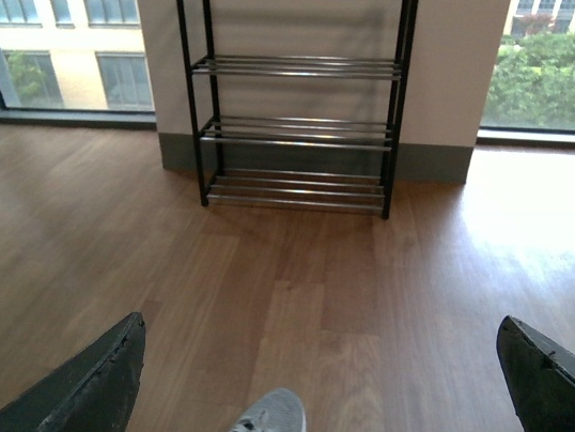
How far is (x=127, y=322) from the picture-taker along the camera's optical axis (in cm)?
9.1

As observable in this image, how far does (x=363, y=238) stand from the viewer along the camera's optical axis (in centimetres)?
104.5

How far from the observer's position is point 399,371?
69.6cm

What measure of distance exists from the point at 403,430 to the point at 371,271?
379 millimetres

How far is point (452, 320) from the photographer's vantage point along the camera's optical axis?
800 millimetres

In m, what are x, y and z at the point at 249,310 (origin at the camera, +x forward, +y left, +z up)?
(0.820, 0.074, -0.184)

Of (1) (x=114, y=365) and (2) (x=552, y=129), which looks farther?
(2) (x=552, y=129)

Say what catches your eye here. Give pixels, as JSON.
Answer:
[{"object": "shoe rack", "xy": [297, 98]}]

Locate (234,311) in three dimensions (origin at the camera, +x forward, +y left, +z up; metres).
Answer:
(0.817, 0.102, -0.185)

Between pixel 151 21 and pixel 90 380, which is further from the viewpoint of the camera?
pixel 151 21

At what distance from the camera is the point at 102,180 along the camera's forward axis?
130.3 cm

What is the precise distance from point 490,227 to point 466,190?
214 millimetres

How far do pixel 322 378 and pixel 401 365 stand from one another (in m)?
0.138

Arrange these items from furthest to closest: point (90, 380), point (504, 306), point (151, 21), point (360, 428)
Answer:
point (151, 21) → point (504, 306) → point (360, 428) → point (90, 380)

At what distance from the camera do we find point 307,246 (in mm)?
1014

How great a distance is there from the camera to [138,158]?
1.452 meters

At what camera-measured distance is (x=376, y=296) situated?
2.813ft

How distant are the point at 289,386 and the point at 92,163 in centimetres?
108.3
